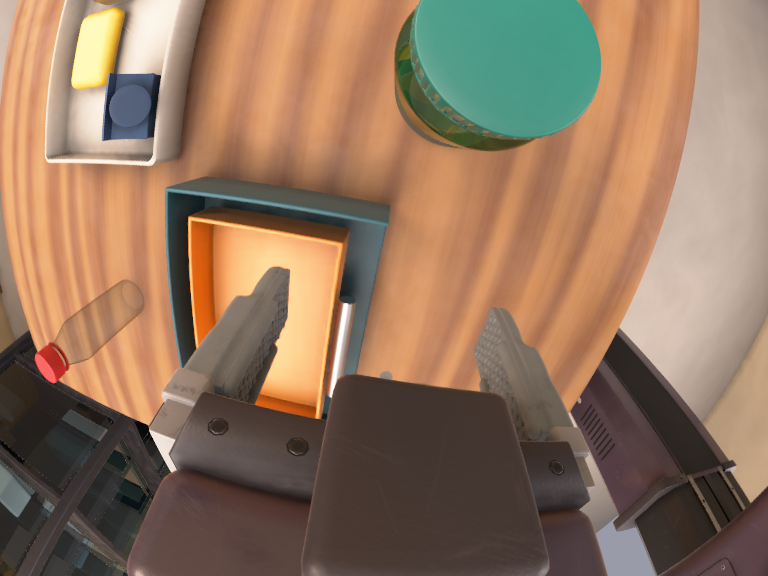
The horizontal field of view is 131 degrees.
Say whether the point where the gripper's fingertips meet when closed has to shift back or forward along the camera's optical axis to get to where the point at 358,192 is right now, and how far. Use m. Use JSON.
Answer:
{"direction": "forward", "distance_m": 0.077}

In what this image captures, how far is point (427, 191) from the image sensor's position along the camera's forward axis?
233 mm

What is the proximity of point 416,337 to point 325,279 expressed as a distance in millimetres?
94

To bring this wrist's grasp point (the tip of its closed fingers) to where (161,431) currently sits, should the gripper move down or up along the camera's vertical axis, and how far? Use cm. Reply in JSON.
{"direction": "down", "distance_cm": 2.3}

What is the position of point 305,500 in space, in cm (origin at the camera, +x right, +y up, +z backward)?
(-1.5, -4.0, -5.4)

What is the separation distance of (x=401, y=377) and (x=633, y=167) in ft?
0.92

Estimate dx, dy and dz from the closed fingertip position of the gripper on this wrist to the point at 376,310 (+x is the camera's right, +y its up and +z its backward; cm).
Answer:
(-0.8, -0.7, -11.7)

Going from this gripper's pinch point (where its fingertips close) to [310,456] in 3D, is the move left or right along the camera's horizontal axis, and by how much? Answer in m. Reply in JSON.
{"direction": "left", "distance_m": 0.017}

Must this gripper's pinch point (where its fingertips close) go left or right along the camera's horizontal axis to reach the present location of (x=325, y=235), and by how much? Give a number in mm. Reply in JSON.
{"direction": "left", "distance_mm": 39}

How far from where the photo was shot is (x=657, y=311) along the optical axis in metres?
1.15

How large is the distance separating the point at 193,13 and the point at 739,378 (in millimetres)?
2919

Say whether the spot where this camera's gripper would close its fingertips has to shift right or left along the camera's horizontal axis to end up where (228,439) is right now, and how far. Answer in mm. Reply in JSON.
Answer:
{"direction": "left", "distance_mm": 34}

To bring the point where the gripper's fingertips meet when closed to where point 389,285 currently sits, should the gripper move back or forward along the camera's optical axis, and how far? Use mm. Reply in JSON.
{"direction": "forward", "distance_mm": 107}

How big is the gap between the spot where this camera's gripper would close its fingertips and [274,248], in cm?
12.2

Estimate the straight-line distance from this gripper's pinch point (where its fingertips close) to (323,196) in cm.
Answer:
10.7

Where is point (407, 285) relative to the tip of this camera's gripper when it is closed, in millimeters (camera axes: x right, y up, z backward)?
(17, 14, -106)

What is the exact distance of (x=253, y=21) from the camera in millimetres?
178

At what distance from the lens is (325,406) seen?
320mm

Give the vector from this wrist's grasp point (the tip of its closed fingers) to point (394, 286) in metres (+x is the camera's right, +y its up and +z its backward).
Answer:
(0.007, 0.013, -0.107)

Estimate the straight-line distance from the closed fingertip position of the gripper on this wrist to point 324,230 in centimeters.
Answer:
8.8
